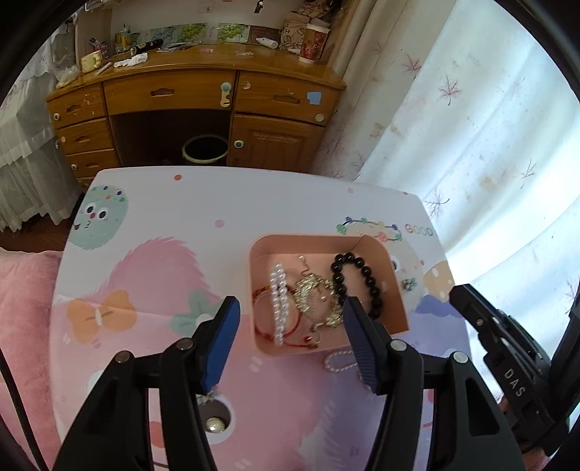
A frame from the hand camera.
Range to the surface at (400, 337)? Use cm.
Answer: 26.4 cm.
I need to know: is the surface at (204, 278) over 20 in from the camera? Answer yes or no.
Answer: no
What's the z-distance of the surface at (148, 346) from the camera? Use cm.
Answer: It's roughly 18.8 cm from the lens.
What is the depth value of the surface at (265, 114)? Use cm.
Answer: Roughly 65.6 cm.
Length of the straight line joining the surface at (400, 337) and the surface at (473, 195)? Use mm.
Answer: Straight line: 279 mm.
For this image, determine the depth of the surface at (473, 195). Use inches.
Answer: It's 11.4 in away.
